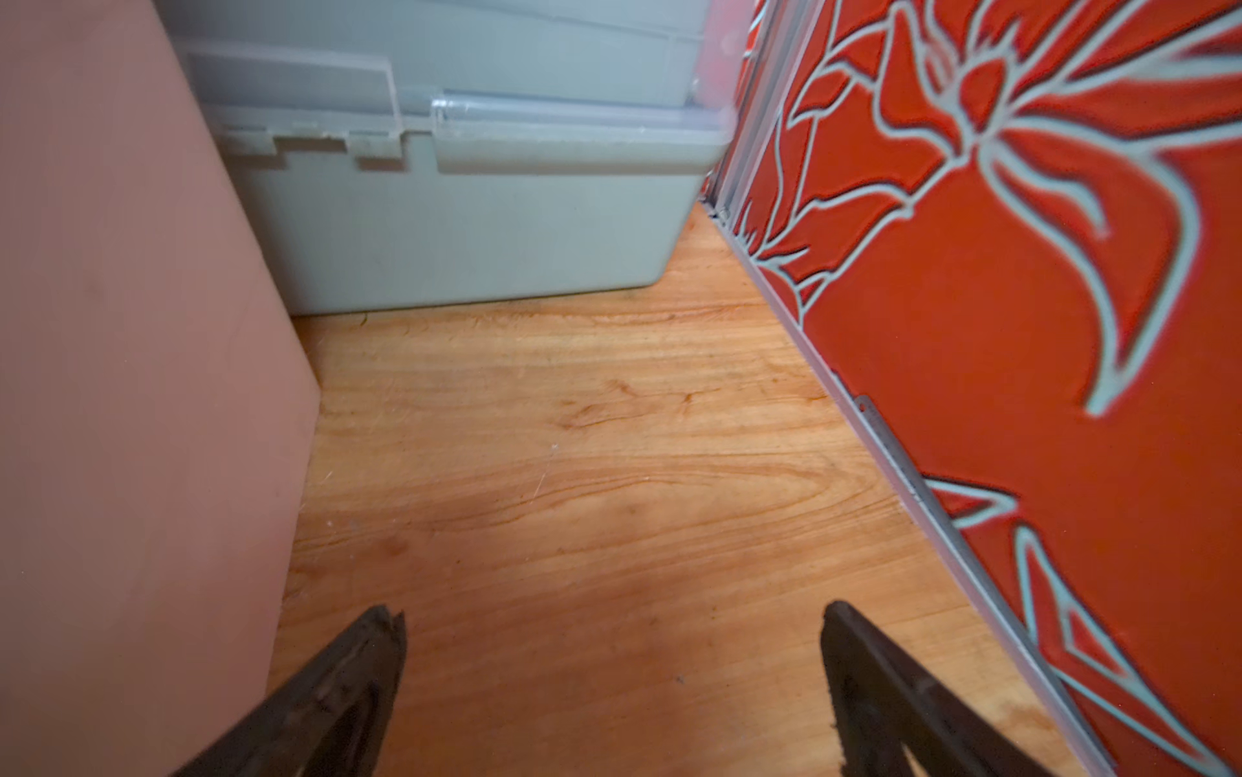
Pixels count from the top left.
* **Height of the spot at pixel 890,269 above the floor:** 4 cm
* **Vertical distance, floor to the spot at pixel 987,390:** 3 cm
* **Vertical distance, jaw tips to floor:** 9 cm
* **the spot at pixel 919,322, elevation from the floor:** 3 cm
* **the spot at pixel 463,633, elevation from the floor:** 0 cm
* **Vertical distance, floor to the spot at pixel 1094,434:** 6 cm
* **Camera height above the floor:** 19 cm
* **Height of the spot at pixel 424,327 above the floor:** 0 cm
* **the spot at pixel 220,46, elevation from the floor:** 12 cm
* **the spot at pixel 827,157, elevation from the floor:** 7 cm
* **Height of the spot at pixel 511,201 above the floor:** 7 cm
